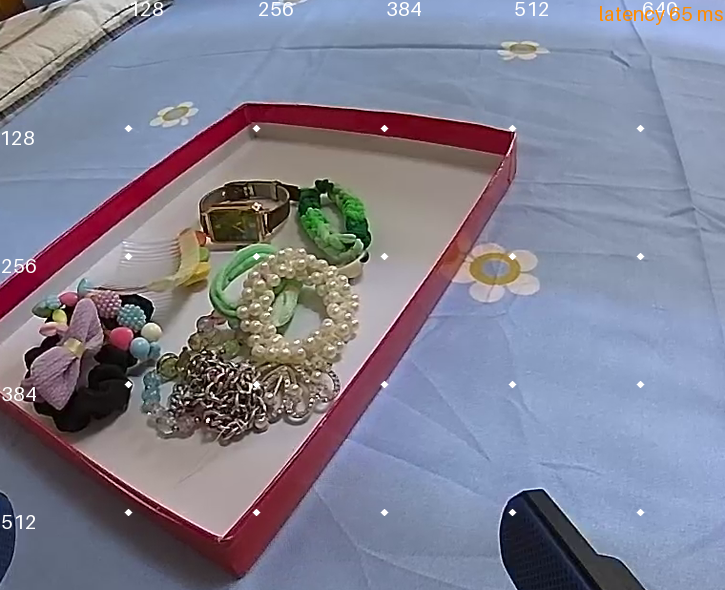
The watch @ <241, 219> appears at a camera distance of 31.9 centimetres.
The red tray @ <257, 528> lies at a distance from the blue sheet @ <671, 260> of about 24.0 centimetres.
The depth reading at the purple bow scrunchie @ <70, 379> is 22.1 centimetres.
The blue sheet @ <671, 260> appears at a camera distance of 27.8 centimetres.
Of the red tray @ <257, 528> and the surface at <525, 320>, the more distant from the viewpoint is the surface at <525, 320>.
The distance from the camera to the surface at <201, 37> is 64.7 centimetres.
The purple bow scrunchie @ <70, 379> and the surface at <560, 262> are 23.8 centimetres apart.
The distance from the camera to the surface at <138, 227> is 35.8 centimetres.
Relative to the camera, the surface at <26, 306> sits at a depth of 29.5 centimetres.
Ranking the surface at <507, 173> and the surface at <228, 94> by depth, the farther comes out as the surface at <228, 94>.
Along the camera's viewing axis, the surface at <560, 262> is 28.7 centimetres out.
